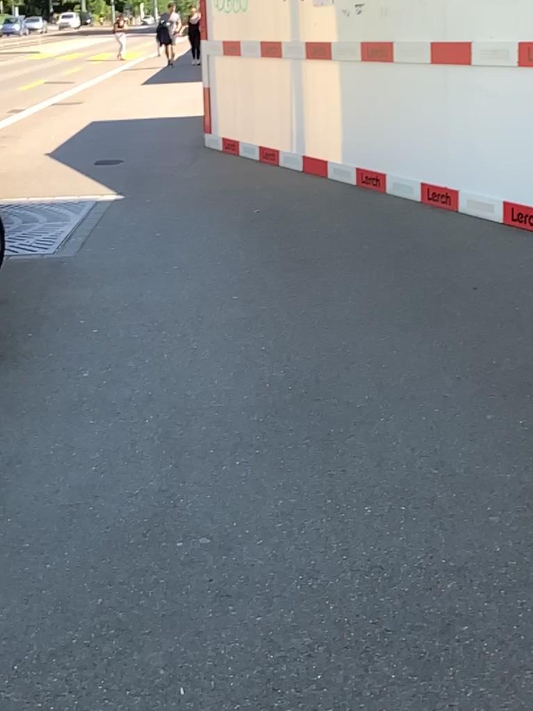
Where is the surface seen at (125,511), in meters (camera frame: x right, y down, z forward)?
(-0.42, 0.46, 3.34)

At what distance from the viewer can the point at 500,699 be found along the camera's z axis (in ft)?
7.85

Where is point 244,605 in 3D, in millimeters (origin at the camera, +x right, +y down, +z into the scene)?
(-53, 611, 2794)

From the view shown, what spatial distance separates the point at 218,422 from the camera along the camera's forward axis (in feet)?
13.0

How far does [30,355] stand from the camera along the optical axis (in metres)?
4.77

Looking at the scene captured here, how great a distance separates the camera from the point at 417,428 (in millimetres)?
3833

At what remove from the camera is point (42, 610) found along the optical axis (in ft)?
9.28

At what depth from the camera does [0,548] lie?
316 cm

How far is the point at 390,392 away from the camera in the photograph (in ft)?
13.7

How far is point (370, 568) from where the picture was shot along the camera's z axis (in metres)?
2.94

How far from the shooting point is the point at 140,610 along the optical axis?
2797 millimetres
